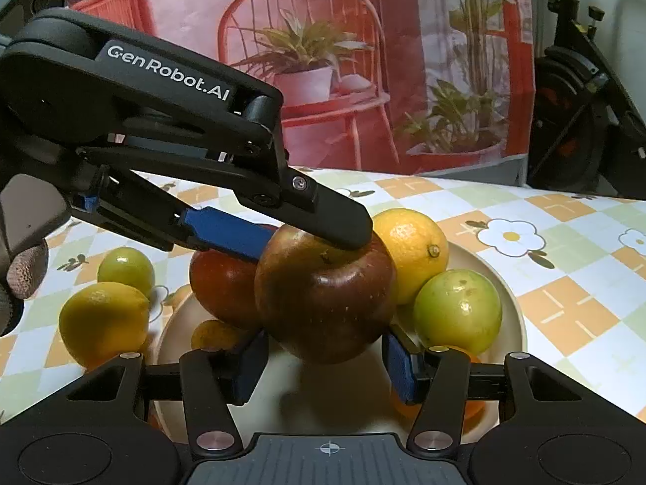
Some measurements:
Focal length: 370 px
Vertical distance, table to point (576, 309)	0.00 metres
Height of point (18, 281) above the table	0.11 metres
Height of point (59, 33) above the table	0.18 metres
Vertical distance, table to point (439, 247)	0.05 metres
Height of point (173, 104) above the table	0.15 metres
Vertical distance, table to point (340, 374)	0.00 metres
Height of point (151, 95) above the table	0.15 metres
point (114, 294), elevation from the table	0.04 metres
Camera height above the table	0.16 metres
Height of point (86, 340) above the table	0.03 metres
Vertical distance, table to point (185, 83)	0.15 metres
